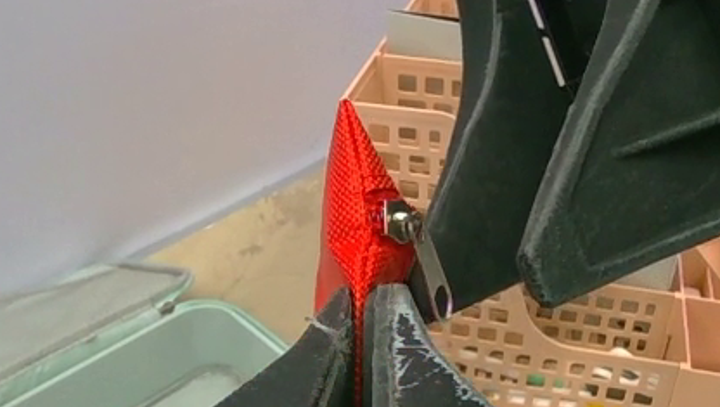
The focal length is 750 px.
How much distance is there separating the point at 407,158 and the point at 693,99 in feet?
1.092

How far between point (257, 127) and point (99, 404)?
0.378 meters

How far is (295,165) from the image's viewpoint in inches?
36.84

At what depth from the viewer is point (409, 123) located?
48.0 centimetres

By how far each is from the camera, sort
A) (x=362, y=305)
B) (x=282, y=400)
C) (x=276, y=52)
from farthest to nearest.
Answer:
(x=276, y=52) → (x=362, y=305) → (x=282, y=400)

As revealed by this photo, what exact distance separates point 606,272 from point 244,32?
0.707 m

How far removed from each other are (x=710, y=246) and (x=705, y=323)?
6.34 inches

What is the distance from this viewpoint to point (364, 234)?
0.146 metres

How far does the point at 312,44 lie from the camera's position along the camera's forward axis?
0.878m

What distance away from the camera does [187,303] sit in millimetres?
617

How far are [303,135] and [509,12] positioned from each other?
2.365 ft

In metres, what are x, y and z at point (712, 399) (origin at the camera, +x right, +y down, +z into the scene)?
(0.262, 0.145, 0.538)

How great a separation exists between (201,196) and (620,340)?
0.475 metres

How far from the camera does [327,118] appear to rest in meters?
0.945

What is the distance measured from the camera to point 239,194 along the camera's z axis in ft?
2.916

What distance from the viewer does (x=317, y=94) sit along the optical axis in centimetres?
91.8

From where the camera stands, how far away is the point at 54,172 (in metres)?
0.716

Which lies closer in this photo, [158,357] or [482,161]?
[482,161]

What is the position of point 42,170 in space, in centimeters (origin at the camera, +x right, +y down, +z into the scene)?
(-29.1, -3.1, 70.6)

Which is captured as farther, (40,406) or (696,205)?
(40,406)

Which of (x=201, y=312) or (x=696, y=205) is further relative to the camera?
(x=201, y=312)

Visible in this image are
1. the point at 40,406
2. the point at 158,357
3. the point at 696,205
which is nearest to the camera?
the point at 696,205

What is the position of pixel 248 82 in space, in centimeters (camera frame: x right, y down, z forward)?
(-12.2, -13.5, 83.4)
